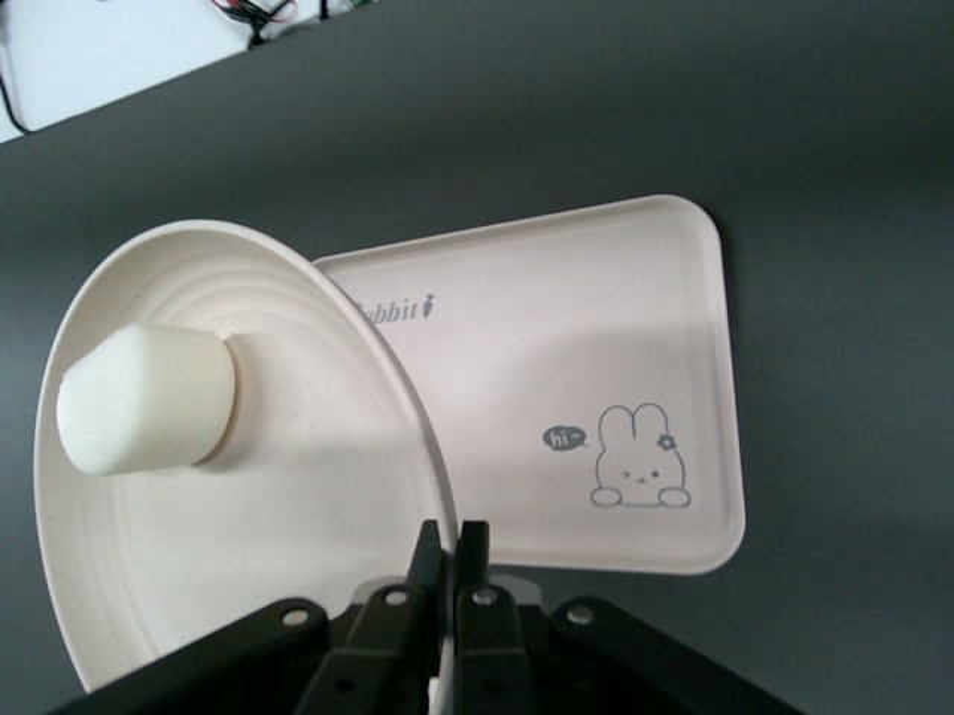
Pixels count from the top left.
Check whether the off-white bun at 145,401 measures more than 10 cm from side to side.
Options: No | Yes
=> No
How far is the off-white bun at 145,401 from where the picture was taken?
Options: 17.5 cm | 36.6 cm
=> 17.5 cm
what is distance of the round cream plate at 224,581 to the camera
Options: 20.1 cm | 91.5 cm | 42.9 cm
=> 20.1 cm
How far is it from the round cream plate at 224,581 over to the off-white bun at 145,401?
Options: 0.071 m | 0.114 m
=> 0.071 m
